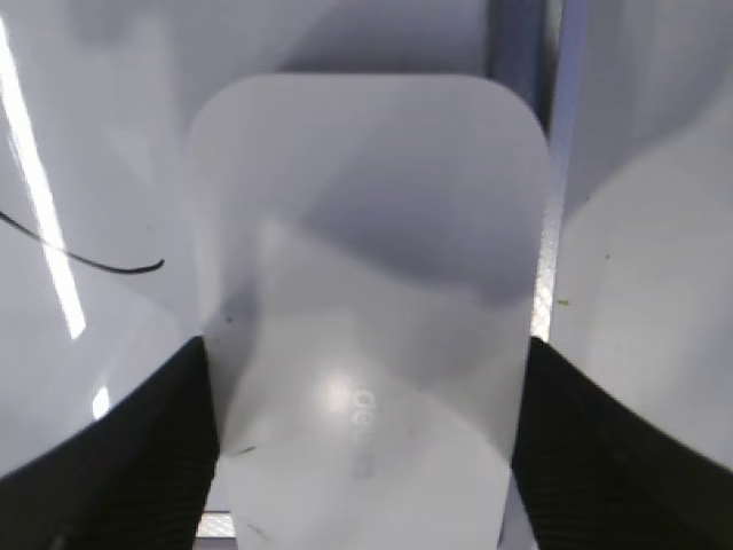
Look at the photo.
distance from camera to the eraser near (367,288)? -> 101 millimeters.
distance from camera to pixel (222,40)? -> 114 millimeters.
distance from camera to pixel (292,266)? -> 101 millimeters.
